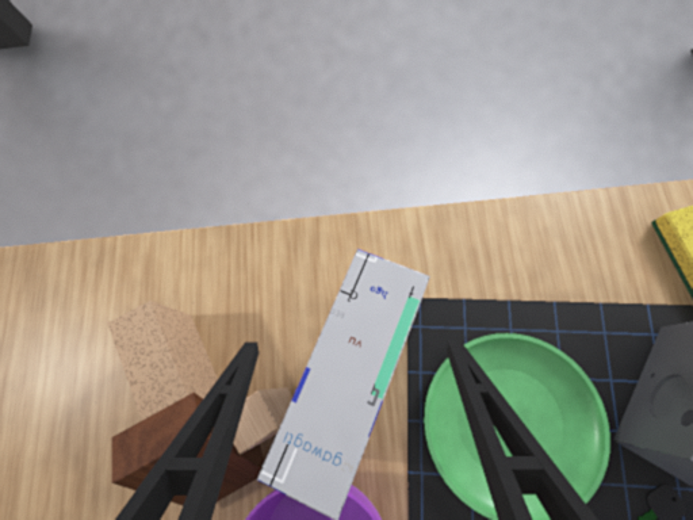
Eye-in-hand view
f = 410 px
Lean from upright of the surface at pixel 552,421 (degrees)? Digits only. 90
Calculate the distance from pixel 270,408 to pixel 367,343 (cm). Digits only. 11.9
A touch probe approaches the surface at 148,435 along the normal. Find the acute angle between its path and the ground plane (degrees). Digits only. 64
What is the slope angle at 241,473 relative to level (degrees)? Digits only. 64
